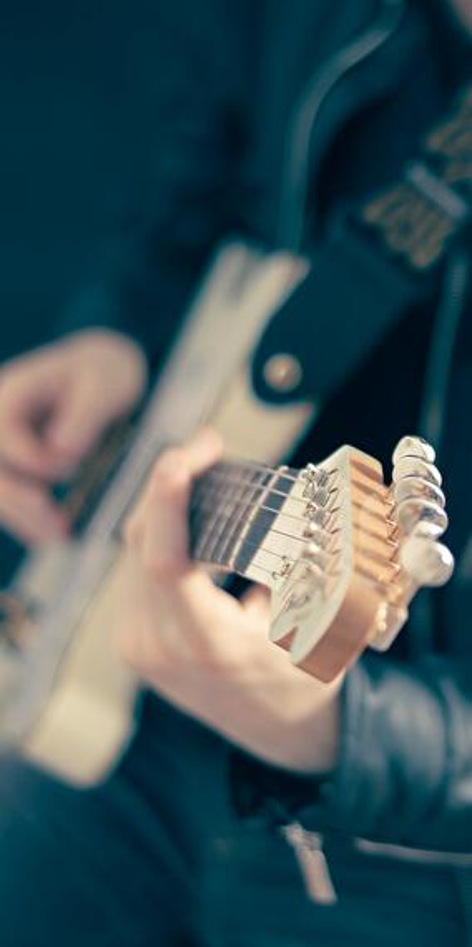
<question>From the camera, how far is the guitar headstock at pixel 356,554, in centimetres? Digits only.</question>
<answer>46.3</answer>
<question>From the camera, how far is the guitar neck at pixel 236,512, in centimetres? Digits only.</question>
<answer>57.4</answer>
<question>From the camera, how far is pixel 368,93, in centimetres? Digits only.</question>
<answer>76.2</answer>
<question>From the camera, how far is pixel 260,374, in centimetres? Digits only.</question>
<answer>75.5</answer>
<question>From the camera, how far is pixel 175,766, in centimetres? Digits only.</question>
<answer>77.5</answer>
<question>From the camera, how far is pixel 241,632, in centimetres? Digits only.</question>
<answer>60.8</answer>
